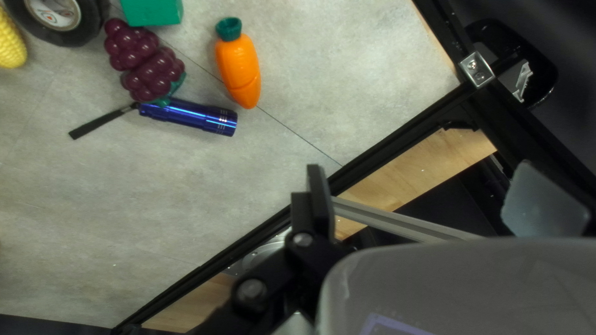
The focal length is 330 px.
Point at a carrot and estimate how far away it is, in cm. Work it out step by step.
Pixel: (237, 58)
Edge pixels: (225, 18), (250, 108)
Size in the image = sqrt((250 - 225)^2 + (108 - 18)^2) = 93 px
Actual size: about 7.8 cm
Depth = focal length * actual size / size in the image = 330 * 7.8 / 93 = 27.7 cm
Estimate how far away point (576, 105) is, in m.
0.385
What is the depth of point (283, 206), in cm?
46.8
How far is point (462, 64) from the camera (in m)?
0.333
